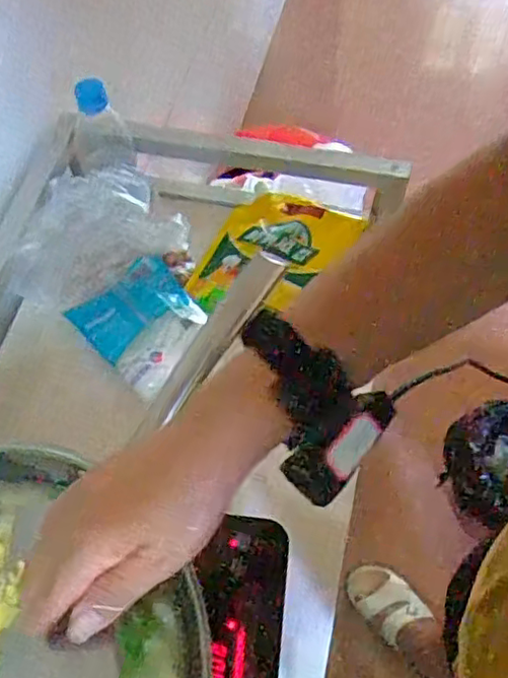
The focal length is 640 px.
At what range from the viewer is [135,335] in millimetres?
660

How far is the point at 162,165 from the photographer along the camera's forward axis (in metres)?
0.74

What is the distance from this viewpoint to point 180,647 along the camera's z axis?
45.2cm

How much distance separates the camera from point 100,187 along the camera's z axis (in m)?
0.65

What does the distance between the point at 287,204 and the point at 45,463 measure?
0.41 meters

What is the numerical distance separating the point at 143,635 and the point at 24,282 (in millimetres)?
381

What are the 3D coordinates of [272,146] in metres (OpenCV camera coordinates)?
(0.020, -0.211, 0.707)

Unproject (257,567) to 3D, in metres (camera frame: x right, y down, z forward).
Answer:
(0.003, 0.190, 0.532)

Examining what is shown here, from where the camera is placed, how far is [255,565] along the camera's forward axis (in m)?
0.53

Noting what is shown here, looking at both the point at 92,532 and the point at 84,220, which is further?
the point at 84,220

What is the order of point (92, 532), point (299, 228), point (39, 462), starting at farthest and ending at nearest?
point (299, 228), point (39, 462), point (92, 532)

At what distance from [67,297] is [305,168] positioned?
29.1cm

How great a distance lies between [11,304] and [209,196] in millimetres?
260

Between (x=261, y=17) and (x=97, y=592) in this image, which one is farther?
(x=261, y=17)

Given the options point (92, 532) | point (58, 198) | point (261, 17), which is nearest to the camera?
point (92, 532)

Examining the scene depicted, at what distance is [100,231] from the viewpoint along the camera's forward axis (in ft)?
2.19

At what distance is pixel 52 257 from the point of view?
665 millimetres

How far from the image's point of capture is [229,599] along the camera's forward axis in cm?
51.8

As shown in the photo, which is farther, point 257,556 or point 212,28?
point 212,28

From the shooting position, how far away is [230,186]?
2.469ft

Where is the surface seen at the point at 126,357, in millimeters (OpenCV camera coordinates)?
(-132, 19, 659)

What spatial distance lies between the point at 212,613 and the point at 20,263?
0.39 metres

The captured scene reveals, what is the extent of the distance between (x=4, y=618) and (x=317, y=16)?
0.53 meters
